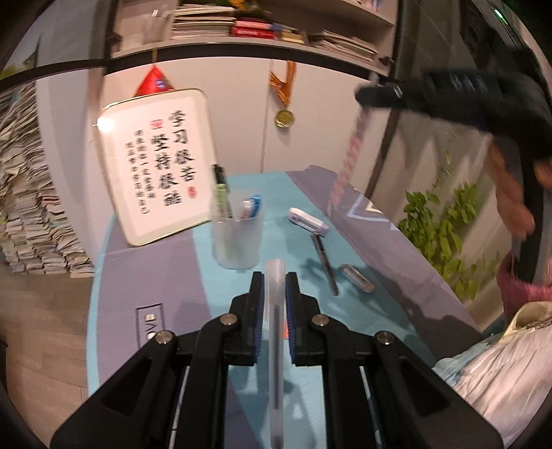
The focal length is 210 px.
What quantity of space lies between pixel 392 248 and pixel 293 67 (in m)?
0.579

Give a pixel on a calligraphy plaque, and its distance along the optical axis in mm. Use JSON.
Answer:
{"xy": [159, 166], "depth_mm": 290}

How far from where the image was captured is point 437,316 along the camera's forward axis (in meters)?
0.244

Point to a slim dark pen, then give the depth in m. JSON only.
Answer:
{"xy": [325, 265], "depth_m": 0.315}

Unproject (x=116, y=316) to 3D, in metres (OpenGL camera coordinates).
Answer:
(-0.209, -0.119, -0.198)

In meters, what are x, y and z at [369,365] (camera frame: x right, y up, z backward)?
(0.034, -0.052, -0.060)

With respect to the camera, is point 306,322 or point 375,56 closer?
point 306,322

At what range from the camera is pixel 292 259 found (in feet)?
1.053

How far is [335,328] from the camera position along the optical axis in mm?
71

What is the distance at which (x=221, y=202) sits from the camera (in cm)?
21.7

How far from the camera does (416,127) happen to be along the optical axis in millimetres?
686

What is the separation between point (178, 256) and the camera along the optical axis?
296 mm

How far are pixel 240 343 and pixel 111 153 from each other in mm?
332

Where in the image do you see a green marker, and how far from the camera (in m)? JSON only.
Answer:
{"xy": [221, 193], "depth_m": 0.209}

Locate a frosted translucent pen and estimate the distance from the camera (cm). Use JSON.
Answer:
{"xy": [275, 332], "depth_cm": 11.4}

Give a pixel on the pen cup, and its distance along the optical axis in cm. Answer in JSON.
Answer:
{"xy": [237, 238], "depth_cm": 25.4}

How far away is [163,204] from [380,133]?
2.862 ft

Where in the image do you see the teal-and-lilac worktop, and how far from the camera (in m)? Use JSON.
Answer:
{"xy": [145, 269], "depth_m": 0.264}

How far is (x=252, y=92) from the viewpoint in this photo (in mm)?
543

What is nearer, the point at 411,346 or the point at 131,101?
the point at 411,346

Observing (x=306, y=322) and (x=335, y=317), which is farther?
(x=335, y=317)

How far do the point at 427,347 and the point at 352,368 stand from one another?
0.278 metres

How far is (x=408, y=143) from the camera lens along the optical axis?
2.471 ft
